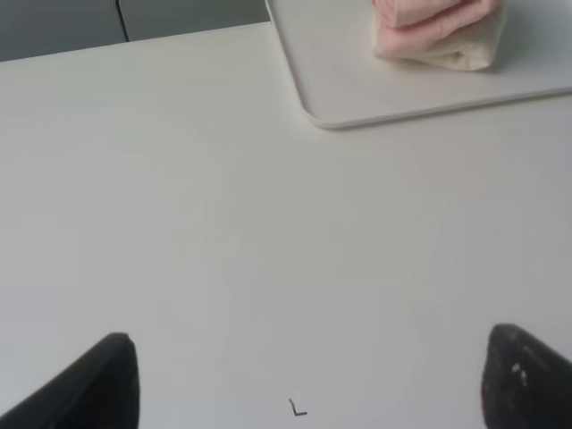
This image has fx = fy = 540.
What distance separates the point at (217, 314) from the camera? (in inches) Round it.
It's roughly 16 in from the lens.
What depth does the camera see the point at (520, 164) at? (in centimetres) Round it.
Estimated at 51 cm.
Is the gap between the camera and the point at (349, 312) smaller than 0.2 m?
no
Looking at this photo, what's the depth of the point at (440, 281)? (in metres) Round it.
Maybe 0.43 m.
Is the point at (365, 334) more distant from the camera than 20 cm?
yes
